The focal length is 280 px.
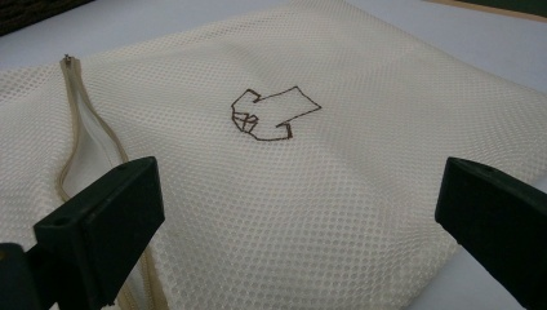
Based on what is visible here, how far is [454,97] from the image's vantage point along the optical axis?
0.24 metres

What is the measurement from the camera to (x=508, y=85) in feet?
0.83

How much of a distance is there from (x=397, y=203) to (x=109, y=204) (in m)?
0.15

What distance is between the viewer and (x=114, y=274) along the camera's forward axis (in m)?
0.07

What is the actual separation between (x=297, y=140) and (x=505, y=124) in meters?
0.17

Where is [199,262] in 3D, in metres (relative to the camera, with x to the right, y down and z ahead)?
(-0.037, 0.054, 0.140)

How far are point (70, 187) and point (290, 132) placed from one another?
0.14 metres

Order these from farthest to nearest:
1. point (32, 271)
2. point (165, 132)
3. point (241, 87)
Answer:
point (241, 87) → point (165, 132) → point (32, 271)

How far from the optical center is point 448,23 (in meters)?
0.33

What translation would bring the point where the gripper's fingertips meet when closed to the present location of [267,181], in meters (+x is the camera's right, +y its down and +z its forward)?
(-0.012, 0.010, 0.063)

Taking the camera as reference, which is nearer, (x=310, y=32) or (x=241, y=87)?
(x=241, y=87)

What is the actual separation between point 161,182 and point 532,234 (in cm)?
16.6

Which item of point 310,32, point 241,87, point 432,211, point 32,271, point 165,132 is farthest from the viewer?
point 310,32

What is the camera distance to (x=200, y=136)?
0.20 meters

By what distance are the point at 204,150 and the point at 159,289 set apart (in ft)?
0.29

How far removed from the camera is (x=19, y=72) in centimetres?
23.2

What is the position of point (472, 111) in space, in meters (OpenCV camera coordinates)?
(0.165, -0.036, 0.230)

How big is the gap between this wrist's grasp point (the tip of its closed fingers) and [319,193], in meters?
0.06

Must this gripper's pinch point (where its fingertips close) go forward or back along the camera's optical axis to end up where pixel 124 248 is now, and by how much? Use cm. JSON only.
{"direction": "back", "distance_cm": 4.2}

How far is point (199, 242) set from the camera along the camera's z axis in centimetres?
14.7

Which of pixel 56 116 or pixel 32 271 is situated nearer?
pixel 32 271

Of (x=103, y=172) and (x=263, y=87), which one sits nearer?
(x=103, y=172)

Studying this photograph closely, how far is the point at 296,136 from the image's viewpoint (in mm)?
200

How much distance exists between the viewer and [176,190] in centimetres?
16.8

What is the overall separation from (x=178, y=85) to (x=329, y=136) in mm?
132

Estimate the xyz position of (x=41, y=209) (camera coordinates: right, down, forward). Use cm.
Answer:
(-12.2, 2.9, 14.7)

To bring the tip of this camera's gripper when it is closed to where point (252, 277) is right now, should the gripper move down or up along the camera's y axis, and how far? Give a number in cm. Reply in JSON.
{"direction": "down", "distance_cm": 5.3}
